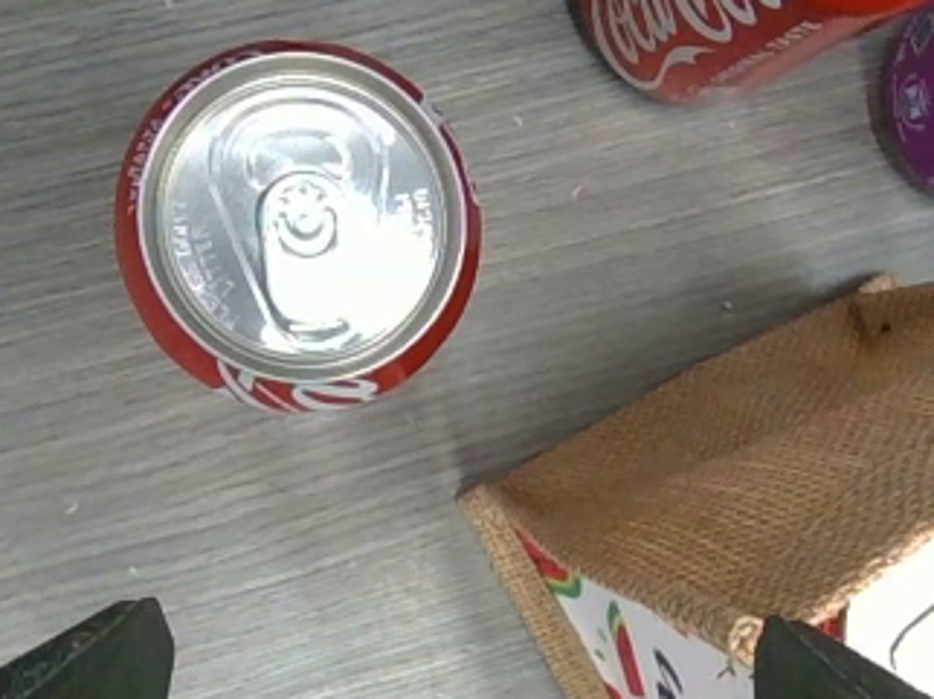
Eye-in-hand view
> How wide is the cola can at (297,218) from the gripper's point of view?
~60 mm.
